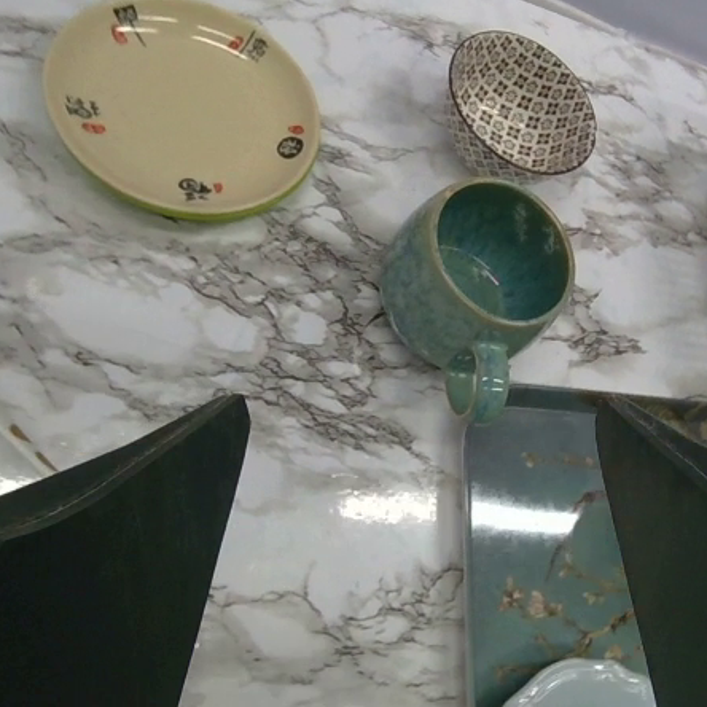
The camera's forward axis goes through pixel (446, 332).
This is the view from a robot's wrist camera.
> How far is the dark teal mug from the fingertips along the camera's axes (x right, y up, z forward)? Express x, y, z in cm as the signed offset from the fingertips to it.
[2.6, 5.3, 27.2]
